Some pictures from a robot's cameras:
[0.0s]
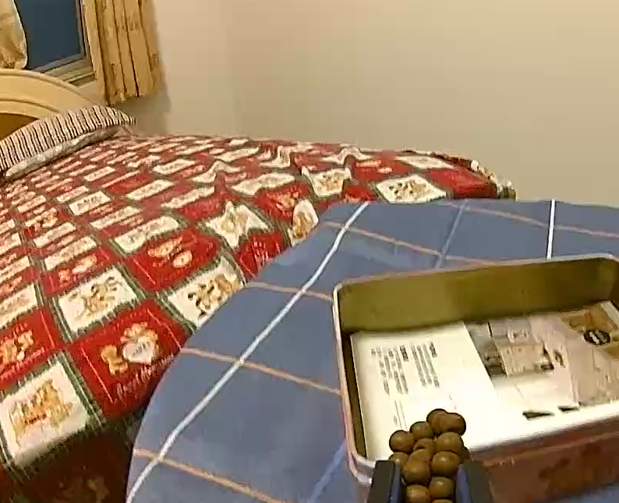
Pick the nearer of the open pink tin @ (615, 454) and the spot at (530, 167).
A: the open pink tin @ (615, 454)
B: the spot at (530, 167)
A
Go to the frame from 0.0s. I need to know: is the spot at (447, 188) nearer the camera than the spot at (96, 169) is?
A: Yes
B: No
A
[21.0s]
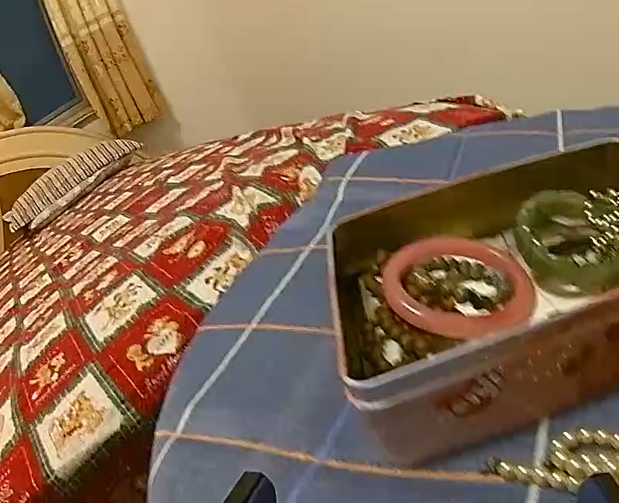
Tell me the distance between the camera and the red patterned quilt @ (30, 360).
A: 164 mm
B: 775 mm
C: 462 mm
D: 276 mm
C
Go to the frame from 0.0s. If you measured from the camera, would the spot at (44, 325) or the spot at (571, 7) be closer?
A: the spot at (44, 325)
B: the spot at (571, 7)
A
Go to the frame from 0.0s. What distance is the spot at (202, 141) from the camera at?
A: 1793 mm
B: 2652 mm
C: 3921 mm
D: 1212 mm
D
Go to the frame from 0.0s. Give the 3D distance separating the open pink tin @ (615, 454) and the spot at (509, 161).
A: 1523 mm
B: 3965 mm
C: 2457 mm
A
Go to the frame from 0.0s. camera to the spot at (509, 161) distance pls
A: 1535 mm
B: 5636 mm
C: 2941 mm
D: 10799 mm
A
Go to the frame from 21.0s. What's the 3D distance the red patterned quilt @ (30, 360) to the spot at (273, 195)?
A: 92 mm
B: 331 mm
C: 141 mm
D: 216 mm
B
